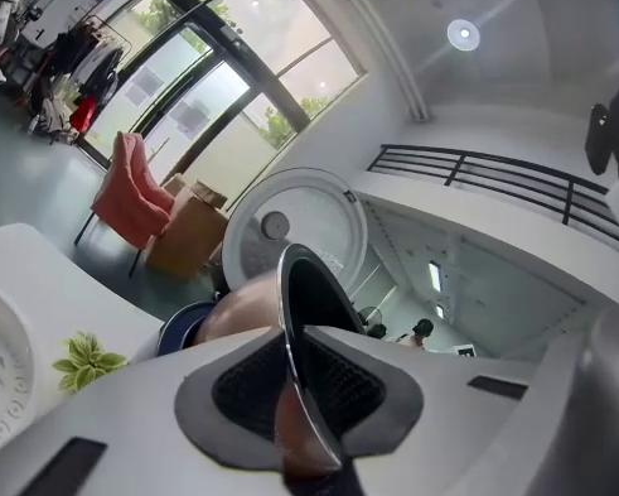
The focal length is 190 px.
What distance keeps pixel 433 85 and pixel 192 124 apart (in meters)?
4.93

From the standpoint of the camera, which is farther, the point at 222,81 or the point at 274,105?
the point at 274,105

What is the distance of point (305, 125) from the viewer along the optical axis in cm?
312.3

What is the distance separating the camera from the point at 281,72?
99.52 inches

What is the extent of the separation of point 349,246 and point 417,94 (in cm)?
512.7

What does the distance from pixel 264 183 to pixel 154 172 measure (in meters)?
3.12

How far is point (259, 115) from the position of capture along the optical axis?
2.68 m

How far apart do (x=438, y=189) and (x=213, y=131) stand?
3.57 meters

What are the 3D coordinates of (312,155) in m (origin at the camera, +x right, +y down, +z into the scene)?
(0.061, -1.646, 3.207)

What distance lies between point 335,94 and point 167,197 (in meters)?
3.62

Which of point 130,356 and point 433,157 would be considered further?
point 433,157

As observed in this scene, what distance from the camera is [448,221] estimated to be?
2421 mm

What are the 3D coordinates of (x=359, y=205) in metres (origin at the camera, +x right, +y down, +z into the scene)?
(0.092, -0.077, 0.336)

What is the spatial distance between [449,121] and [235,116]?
4375mm

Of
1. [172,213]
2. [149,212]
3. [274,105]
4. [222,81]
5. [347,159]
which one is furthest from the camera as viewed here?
[347,159]

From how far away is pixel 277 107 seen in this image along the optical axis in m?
2.77

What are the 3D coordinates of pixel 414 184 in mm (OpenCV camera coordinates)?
(1766, -1038, 2927)

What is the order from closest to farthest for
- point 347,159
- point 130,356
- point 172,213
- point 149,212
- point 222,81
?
point 130,356
point 149,212
point 172,213
point 222,81
point 347,159

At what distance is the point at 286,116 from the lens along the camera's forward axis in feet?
9.51

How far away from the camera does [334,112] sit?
310.0cm

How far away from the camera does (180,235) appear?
4.927ft

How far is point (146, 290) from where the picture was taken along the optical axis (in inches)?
48.12

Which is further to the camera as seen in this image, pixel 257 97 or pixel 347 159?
pixel 347 159
